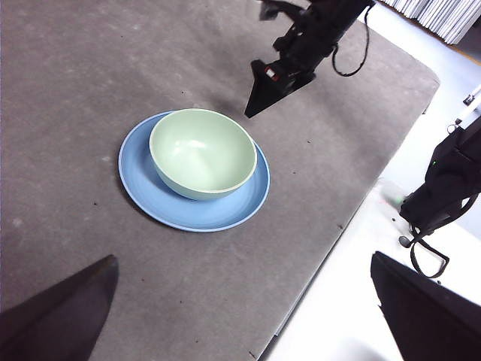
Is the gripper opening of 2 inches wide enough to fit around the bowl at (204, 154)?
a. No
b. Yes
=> a. No
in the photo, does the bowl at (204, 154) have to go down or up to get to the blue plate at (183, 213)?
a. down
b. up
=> a. down
